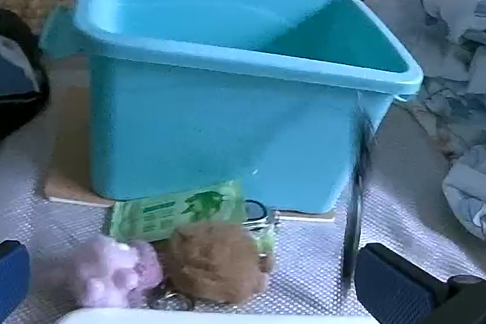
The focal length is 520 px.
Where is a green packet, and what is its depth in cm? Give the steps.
Pixel: (178, 212)
Edges: (105, 227), (246, 202)
Size in the image = √((246 - 105)² + (227 - 202)²) = 143 px
Real size ≈ 10.7 cm
Distance from the camera = focal length · real size / size in the image = 520 · 10.7 / 143 = 38.9 cm
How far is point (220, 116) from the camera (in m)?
0.361
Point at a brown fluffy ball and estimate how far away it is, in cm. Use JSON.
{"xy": [216, 260], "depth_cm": 32.5}
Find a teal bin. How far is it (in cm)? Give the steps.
Pixel: (234, 88)
Edges: (89, 76), (397, 97)
Size in the image = √((397 - 89)² + (97 - 76)²) = 309 px
Real size ≈ 22.3 cm
Distance from the camera = focal length · real size / size in the image = 520 · 22.3 / 309 = 37.5 cm
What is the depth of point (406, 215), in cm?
45.5
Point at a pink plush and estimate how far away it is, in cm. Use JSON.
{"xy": [119, 271], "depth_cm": 29.7}
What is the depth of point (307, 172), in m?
0.405
